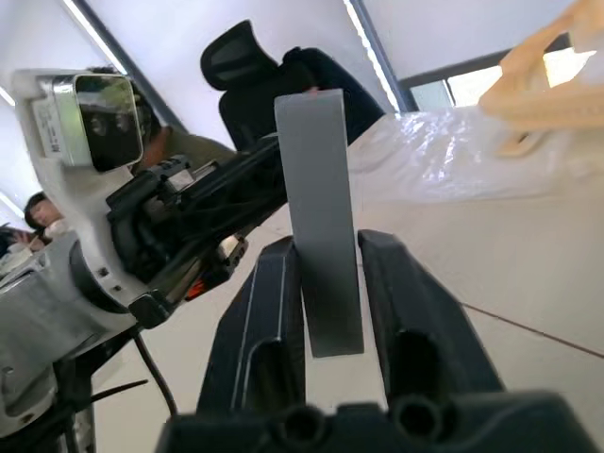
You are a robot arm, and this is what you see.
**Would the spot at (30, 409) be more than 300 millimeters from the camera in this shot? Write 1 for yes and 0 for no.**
0

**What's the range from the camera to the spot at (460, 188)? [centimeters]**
Around 45.5 centimeters

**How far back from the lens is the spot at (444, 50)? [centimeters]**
Around 81.2 centimeters

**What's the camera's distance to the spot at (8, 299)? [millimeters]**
Around 170 millimeters

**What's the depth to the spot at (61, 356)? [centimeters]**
Around 18.5 centimeters

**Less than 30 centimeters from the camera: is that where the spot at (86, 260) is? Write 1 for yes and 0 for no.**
1

